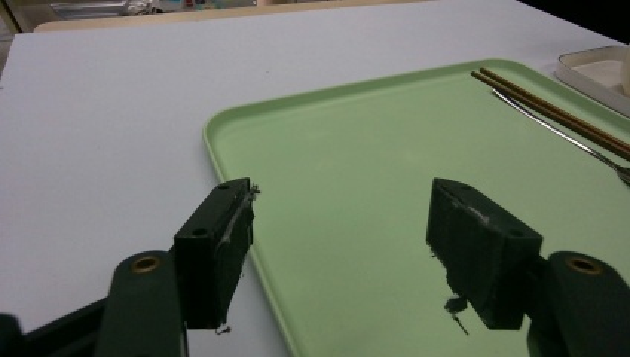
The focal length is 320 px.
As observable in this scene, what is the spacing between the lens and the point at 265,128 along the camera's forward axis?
0.276 m

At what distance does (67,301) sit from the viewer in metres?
0.167

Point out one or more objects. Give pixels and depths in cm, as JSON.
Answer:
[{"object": "tray", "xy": [357, 149], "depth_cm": 26.6}]

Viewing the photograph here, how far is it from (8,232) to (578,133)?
0.459m

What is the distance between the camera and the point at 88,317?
6.0cm

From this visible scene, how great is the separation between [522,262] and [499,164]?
0.227m

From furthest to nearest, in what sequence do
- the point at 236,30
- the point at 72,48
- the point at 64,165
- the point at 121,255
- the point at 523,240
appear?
the point at 236,30 → the point at 72,48 → the point at 64,165 → the point at 121,255 → the point at 523,240

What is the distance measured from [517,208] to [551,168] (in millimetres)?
68

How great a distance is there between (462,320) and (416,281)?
30mm

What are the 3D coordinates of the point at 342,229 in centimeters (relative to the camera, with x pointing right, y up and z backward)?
(1.8, -3.3, -20.9)

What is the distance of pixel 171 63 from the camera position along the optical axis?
0.349m

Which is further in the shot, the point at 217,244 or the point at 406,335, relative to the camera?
the point at 406,335

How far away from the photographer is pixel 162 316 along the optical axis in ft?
0.170

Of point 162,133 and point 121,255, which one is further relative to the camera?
point 162,133

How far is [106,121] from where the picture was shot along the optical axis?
0.273m

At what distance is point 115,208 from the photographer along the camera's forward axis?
0.211 meters

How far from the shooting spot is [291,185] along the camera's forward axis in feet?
0.765

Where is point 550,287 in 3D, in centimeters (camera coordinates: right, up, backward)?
(4.5, -2.1, -6.2)
